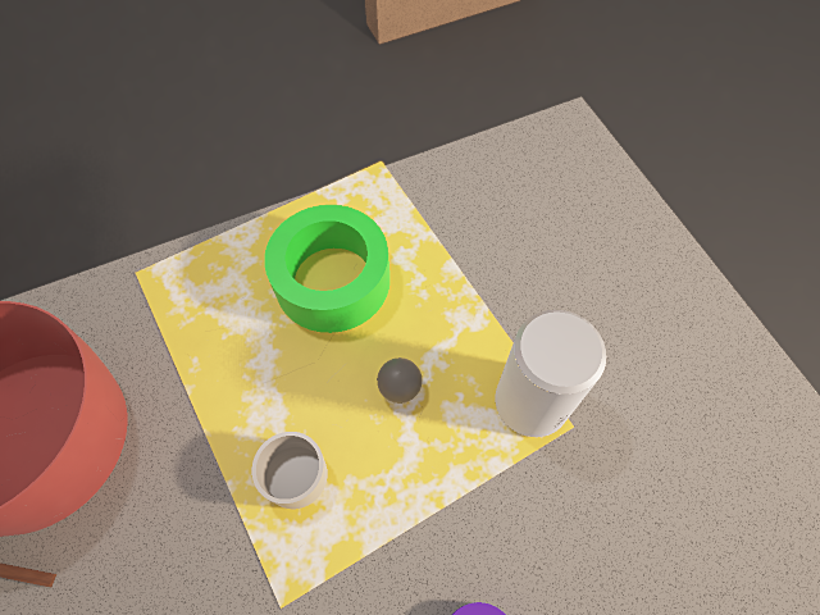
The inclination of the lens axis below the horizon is 63°.
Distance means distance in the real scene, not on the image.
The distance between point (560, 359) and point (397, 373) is 5.7 inches.
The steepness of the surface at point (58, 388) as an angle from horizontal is 0°.
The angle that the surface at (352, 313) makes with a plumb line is 0°.
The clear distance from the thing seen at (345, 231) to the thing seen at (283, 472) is 4.2 inches.
